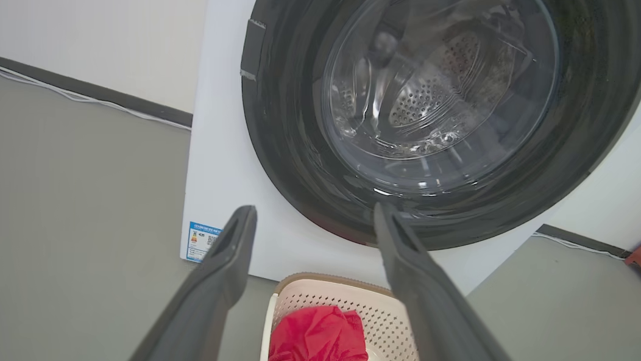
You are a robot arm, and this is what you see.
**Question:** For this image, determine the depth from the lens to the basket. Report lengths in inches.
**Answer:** 23.3 inches

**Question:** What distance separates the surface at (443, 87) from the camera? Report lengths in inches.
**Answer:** 16.8 inches

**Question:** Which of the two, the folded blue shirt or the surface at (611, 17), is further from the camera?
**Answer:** There isn't a folded blue shirt in this view.

